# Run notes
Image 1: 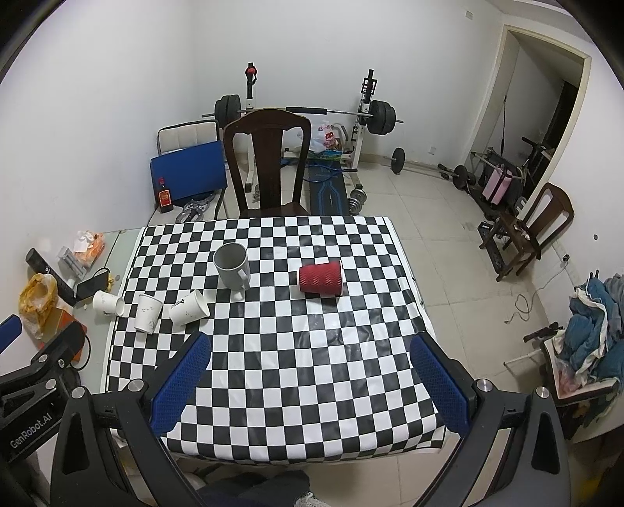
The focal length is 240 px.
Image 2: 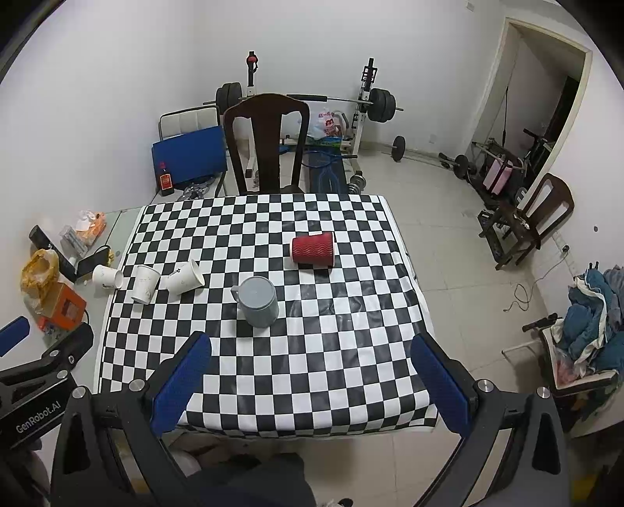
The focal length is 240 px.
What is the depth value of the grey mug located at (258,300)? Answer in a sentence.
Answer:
The distance between the lens and the grey mug located at (258,300) is 17.8 inches.
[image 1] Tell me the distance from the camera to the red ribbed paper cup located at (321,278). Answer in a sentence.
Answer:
The camera sees the red ribbed paper cup located at (321,278) at a depth of 22.1 inches.
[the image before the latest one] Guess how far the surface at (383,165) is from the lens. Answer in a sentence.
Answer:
The surface at (383,165) is at a depth of 96.8 inches.
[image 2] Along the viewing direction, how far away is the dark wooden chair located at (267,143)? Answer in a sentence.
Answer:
Relative to the camera, the dark wooden chair located at (267,143) sits at a depth of 41.8 inches.
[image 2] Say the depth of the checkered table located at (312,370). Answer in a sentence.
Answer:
The distance between the camera and the checkered table located at (312,370) comes out to 18.7 inches.
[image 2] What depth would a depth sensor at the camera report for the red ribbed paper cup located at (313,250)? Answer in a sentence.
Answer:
The red ribbed paper cup located at (313,250) sits 22.6 inches from the camera.
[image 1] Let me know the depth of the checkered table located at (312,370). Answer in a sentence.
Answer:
Seen from the camera, the checkered table located at (312,370) lies at a depth of 19.4 inches.
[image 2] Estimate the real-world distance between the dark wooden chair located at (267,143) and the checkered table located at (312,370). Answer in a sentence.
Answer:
The estimated distance from the checkered table located at (312,370) to the dark wooden chair located at (267,143) is 40.7 inches.
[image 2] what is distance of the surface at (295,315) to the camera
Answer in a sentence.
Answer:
The surface at (295,315) appears at a camera distance of 21.4 inches.
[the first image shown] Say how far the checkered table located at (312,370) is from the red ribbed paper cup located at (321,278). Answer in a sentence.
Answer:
The segment joining the checkered table located at (312,370) and the red ribbed paper cup located at (321,278) has a length of 8.4 inches.
